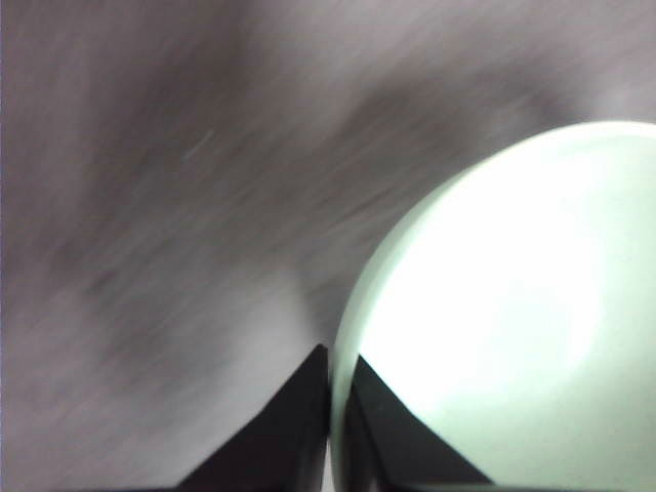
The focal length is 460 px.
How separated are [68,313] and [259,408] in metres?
0.068

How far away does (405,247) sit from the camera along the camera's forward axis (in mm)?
98

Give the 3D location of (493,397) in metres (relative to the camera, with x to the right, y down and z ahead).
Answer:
(0.049, 0.047, 0.146)

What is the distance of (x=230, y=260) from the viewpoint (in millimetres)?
152

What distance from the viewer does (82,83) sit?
132 millimetres

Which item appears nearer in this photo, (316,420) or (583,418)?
(316,420)

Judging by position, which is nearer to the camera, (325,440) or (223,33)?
(325,440)

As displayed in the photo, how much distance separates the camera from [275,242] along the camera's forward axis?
0.156m

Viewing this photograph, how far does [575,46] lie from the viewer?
0.187m

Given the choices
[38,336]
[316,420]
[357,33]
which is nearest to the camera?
[316,420]

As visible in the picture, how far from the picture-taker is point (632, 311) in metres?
0.148

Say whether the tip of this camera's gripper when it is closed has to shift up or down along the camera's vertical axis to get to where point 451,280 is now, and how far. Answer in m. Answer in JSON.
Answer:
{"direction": "up", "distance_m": 0.020}

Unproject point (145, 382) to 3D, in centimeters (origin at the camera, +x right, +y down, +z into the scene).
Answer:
(-6.0, 4.3, 14.7)

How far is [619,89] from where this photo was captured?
19.7 cm

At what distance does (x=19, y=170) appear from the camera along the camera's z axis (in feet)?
0.424

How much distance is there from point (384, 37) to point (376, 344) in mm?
104

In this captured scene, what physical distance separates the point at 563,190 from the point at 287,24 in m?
0.098

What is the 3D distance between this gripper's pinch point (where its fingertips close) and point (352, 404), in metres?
0.031

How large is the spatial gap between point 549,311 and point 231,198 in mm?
108

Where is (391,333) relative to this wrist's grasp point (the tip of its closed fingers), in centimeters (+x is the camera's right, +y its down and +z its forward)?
(1.5, -0.5, 0.8)

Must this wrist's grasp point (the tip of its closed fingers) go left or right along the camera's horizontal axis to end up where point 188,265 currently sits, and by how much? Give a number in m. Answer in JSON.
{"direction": "left", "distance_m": 0.048}

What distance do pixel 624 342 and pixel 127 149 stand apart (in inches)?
6.49

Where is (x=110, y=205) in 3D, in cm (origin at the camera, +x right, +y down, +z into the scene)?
(-6.6, -1.2, 13.8)

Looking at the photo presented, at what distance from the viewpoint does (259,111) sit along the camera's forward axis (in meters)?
0.149

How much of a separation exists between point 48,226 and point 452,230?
0.115m

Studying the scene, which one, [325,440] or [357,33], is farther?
[357,33]

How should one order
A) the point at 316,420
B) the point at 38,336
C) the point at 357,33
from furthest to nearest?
1. the point at 357,33
2. the point at 38,336
3. the point at 316,420
